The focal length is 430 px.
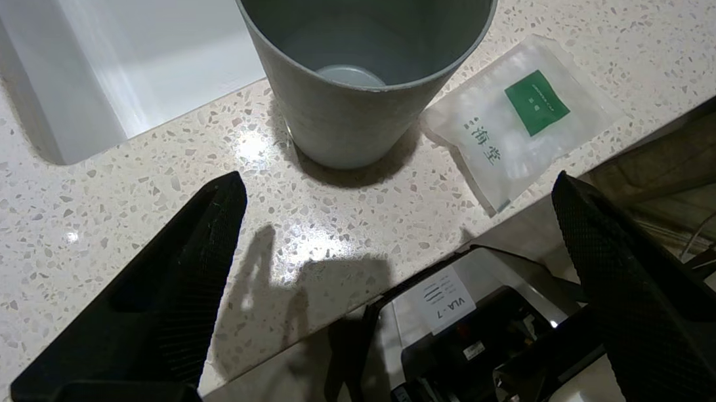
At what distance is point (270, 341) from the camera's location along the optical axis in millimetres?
201

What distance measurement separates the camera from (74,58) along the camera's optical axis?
32.8 cm

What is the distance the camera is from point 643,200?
107.1cm

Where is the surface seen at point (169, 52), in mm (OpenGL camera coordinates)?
(-160, 126, -367)

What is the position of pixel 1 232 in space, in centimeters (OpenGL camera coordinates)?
(-16.6, -1.5, -20.1)

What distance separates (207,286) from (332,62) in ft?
0.500

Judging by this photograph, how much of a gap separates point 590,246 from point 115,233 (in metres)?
0.200

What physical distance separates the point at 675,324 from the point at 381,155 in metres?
0.144

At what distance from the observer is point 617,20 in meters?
0.267

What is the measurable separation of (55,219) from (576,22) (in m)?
0.309

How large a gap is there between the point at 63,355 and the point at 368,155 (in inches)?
5.50

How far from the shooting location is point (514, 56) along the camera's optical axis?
9.41 inches

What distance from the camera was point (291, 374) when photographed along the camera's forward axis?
39.48 inches

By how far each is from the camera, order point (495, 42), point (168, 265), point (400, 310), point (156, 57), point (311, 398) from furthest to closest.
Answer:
point (311, 398) → point (400, 310) → point (156, 57) → point (495, 42) → point (168, 265)

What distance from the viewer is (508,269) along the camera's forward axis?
849mm

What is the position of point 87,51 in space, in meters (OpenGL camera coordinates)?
(-0.220, 0.122, -0.352)

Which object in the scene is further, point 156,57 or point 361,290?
point 156,57

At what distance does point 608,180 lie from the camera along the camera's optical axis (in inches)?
45.85

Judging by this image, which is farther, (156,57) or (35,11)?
(156,57)

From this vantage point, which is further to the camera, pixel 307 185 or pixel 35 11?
pixel 35 11

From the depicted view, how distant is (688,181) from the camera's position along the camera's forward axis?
2.929 feet

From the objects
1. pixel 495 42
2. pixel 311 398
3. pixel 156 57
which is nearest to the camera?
pixel 495 42

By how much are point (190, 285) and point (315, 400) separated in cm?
100.3
